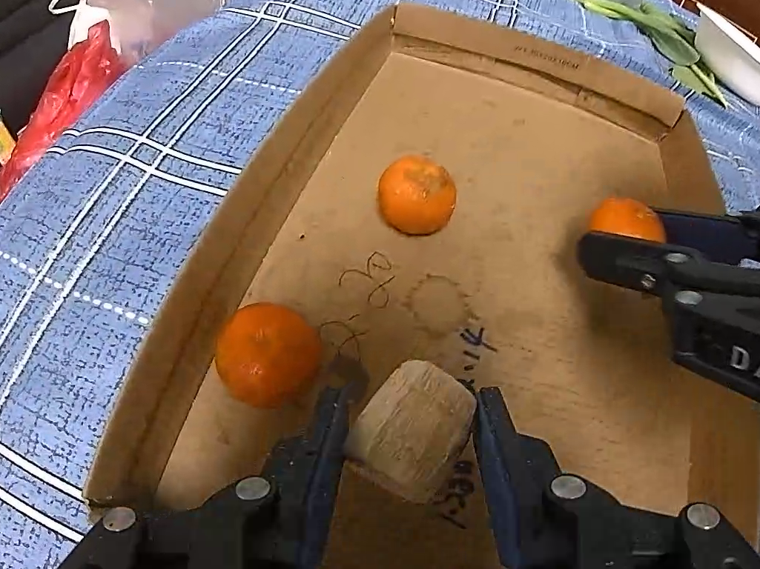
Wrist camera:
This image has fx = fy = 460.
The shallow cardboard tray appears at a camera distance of 19 cm.
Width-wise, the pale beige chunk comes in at 3 cm.
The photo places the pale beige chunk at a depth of 11 cm.
